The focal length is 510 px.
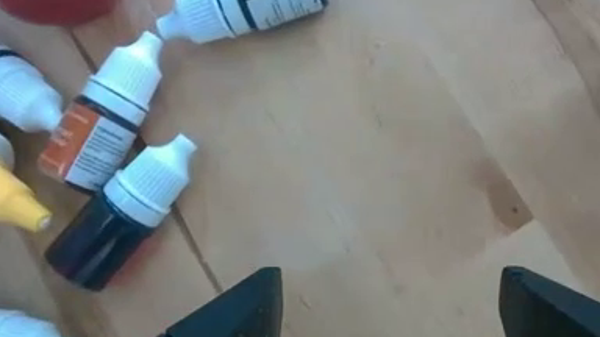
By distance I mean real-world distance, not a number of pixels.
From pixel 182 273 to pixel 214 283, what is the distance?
1.0 centimetres

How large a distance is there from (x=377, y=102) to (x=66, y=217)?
0.099 meters

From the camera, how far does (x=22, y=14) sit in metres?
0.155

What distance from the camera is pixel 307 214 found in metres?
0.147

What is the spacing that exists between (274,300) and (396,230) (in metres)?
0.057

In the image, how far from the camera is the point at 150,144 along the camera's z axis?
0.161 metres

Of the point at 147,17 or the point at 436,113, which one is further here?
the point at 147,17

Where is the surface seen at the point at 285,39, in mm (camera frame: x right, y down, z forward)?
(-4, -38, 158)

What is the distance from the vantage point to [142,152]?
146mm

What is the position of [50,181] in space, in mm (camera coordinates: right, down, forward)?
(-74, 4, 161)

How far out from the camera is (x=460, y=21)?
14.9 centimetres

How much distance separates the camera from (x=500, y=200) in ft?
0.452

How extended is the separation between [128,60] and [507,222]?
115 millimetres

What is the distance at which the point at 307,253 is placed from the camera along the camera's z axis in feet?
0.477

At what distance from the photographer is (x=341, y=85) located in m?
0.152

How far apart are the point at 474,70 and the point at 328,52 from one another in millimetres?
43

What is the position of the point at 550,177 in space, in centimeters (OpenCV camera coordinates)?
(7.1, 0.2, 13.6)

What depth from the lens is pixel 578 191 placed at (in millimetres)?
134
